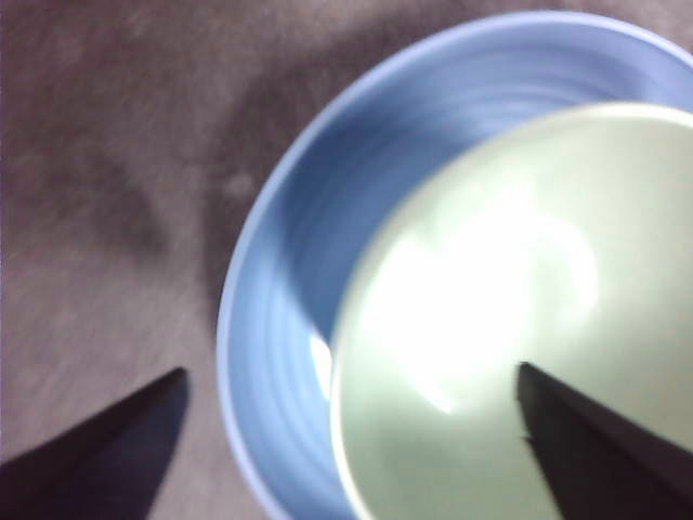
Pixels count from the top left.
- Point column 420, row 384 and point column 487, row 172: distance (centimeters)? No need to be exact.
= 7
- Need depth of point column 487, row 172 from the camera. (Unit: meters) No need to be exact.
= 0.15
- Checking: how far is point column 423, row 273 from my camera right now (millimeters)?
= 164
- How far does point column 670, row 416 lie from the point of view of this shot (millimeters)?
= 158
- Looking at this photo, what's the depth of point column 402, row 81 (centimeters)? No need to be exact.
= 14
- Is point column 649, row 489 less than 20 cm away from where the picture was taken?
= Yes
